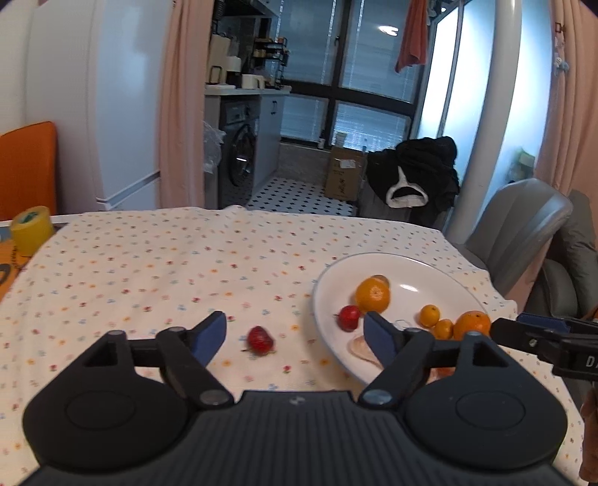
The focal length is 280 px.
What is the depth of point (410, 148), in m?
1.116
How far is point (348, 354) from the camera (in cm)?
24.1
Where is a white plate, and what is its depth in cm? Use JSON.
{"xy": [418, 284], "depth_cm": 32.7}
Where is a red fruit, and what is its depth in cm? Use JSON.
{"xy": [347, 319], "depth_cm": 26.2}
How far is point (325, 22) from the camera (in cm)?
205.4
